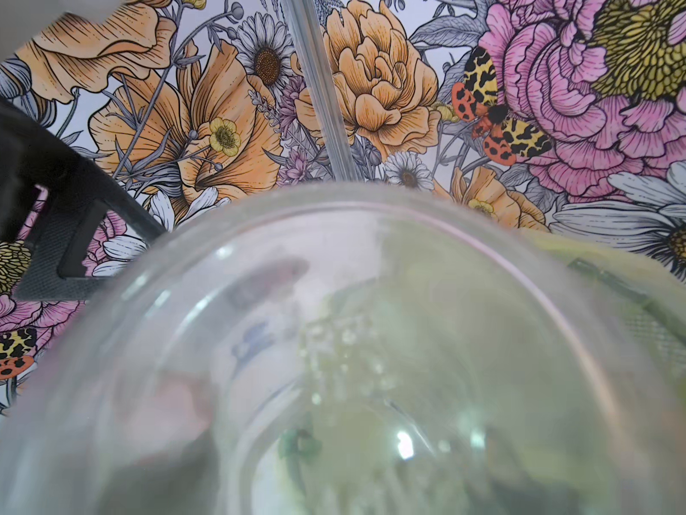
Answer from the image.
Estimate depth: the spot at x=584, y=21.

Roughly 0.296m from the viewpoint.

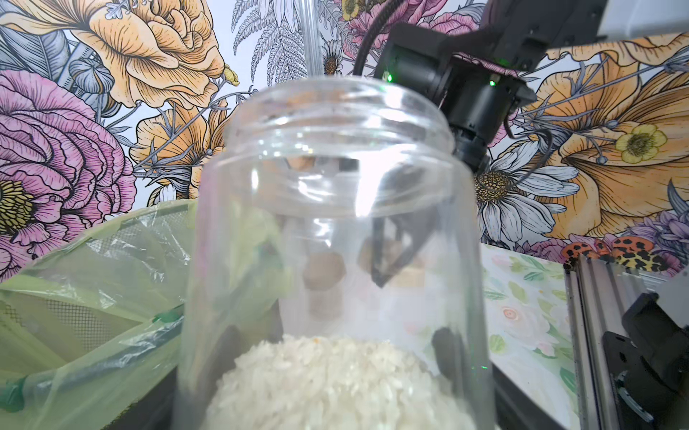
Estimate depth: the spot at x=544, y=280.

Roughly 0.505m from the viewpoint.

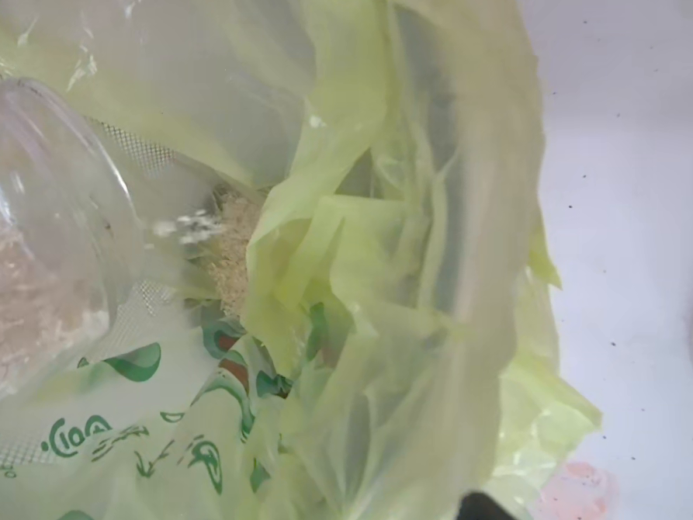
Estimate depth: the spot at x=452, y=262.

Roughly 0.129m from the viewpoint.

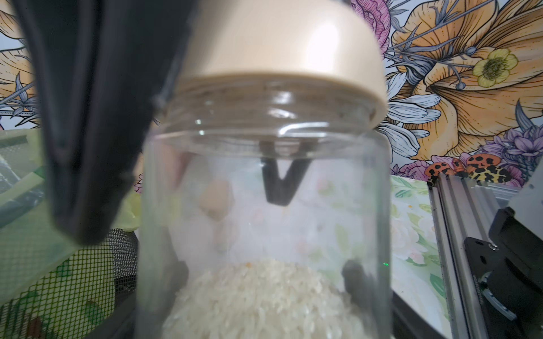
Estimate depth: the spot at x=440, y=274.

Roughly 0.313m from the viewpoint.

